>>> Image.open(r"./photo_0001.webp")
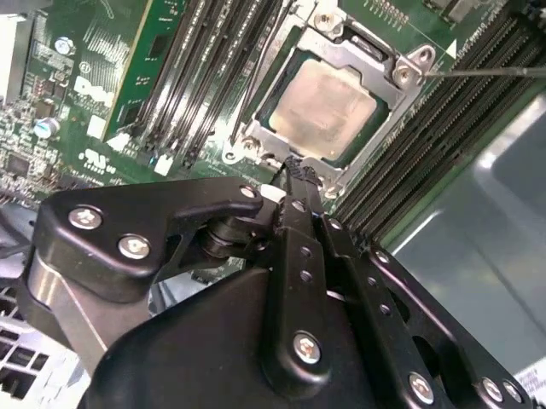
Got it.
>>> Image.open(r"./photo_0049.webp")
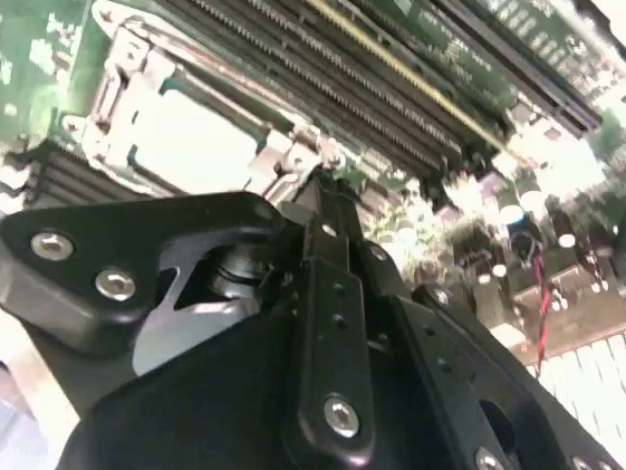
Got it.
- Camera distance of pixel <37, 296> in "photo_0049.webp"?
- about 6 centimetres
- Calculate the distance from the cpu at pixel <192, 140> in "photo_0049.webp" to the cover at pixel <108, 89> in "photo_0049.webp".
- about 3 centimetres
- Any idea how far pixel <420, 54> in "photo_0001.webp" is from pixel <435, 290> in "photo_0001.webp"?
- about 12 centimetres
